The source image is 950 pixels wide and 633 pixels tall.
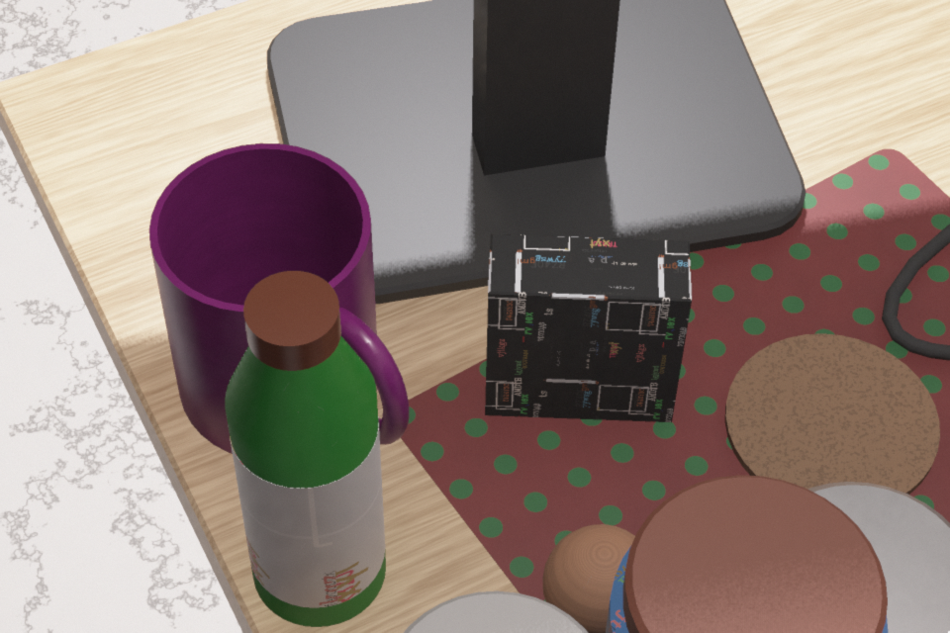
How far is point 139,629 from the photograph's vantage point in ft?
4.667

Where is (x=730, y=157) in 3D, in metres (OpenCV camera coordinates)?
(0.113, -0.070, 0.842)

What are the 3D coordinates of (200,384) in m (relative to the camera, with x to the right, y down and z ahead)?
(-0.105, 0.026, 0.728)

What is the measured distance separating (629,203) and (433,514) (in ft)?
0.569

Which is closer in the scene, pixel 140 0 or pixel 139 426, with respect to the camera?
pixel 139 426

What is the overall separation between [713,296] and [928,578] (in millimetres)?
171

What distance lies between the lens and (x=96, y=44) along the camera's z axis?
1799 mm

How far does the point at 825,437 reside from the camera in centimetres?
75.9

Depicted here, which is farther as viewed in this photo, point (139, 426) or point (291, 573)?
point (139, 426)

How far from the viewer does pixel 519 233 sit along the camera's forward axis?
0.814 m

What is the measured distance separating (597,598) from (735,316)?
173 mm

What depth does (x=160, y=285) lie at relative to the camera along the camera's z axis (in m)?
0.702

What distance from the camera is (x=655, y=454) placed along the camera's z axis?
758 mm

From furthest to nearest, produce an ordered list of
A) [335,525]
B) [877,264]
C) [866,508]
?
[877,264] → [866,508] → [335,525]

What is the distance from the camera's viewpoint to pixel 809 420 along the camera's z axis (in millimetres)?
764

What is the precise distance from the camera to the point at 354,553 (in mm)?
678

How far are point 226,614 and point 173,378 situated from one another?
0.685 m
